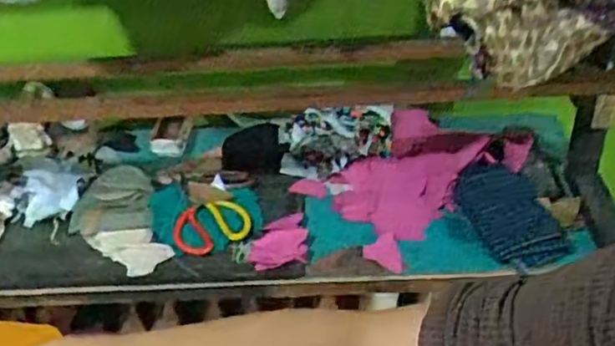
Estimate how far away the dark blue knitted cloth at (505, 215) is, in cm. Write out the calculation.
Edge pixels: (473, 162), (542, 265)
Real span ≈ 20.2 cm
Apparent span = √((542 − 473)² + (265 − 162)²) = 124 px
Focal length ≈ 650 px
Distance from the camera = focal length × real span / apparent span = 650 × 20.2 / 124 = 105.9 cm
